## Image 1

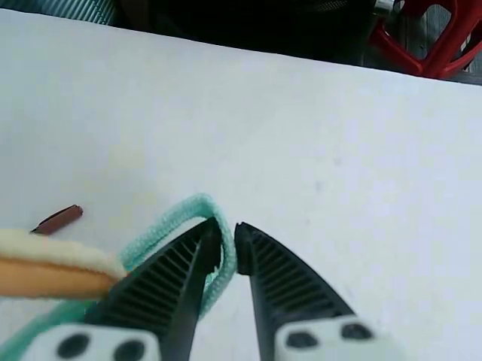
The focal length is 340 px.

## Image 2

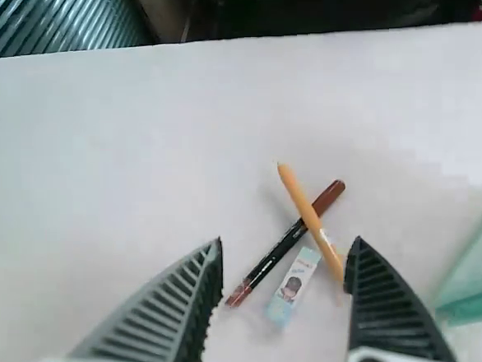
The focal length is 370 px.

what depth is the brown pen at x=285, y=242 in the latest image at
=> Approximately 25.5 centimeters
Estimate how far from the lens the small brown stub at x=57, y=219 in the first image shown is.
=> Approximately 30.9 centimeters
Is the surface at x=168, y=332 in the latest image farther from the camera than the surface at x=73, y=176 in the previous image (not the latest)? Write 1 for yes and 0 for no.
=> 0
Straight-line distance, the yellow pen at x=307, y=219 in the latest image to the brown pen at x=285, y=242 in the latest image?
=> Approximately 2.4 centimeters
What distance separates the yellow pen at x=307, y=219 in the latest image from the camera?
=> Approximately 24.5 centimeters
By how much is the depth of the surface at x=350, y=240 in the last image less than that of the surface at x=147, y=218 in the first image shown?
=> 5.6 centimeters
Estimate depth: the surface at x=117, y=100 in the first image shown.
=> Approximately 34.8 centimeters
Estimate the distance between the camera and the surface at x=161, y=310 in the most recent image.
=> Approximately 9.1 centimeters
